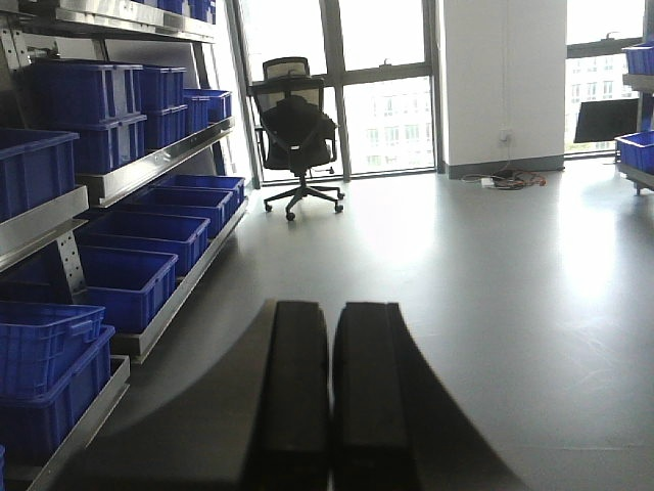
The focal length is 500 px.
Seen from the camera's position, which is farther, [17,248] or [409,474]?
[17,248]

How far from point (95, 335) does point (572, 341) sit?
1563mm

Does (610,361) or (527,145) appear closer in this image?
(610,361)

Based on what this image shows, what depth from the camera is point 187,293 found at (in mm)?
2163

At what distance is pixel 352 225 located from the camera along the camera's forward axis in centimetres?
332.3

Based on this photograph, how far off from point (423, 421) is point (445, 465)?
10 millimetres

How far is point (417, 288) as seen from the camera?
7.611 feet

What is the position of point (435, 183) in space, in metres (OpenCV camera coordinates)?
(0.976, -0.325, 4.132)

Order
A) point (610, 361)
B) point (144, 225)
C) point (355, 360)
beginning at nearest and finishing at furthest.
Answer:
point (355, 360) < point (610, 361) < point (144, 225)

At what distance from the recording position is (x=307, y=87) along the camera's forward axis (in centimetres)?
343.6

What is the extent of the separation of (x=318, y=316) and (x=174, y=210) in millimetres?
2610

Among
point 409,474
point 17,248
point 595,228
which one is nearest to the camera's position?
point 409,474

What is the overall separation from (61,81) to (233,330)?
115.0cm

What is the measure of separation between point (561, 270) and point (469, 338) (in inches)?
29.65

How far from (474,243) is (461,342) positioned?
1.020 metres

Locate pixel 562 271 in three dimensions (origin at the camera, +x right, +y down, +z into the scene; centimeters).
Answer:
(112.5, 22.1, 232.4)

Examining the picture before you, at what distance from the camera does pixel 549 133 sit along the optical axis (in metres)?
4.094

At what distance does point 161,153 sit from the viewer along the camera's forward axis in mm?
2021

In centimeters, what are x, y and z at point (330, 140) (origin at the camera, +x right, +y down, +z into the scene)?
(10.0, -59.0, 359.7)

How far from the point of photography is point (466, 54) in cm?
400.4

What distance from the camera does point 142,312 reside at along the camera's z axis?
1.700 metres

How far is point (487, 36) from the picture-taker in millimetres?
3958

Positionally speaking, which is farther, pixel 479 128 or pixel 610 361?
pixel 479 128
